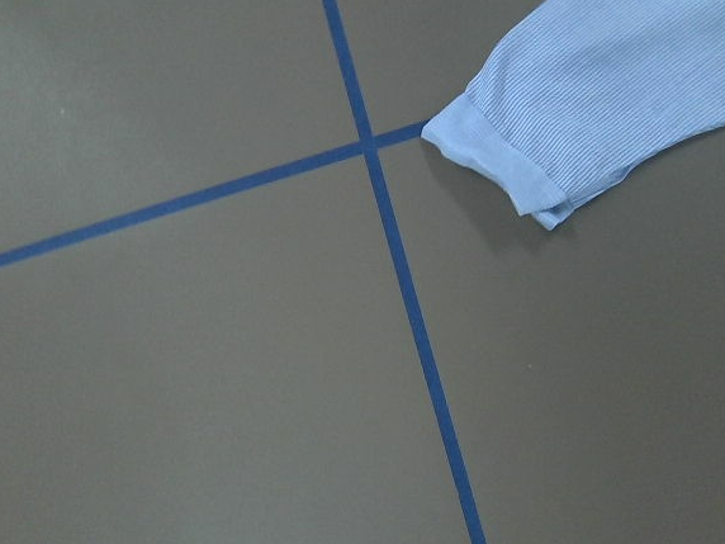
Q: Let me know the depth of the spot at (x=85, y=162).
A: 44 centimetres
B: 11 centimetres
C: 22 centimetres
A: A
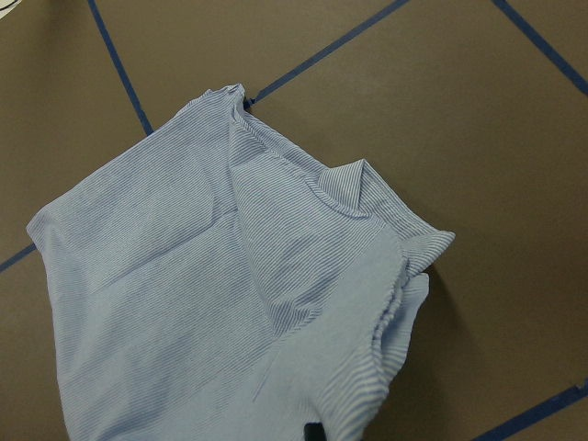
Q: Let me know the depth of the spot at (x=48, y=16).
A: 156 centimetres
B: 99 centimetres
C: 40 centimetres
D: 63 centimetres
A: D
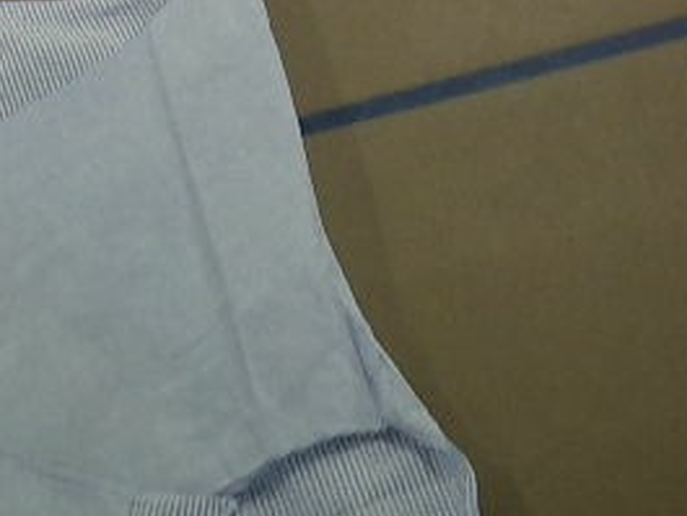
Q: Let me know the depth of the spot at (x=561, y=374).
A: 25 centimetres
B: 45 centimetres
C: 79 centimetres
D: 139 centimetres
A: B
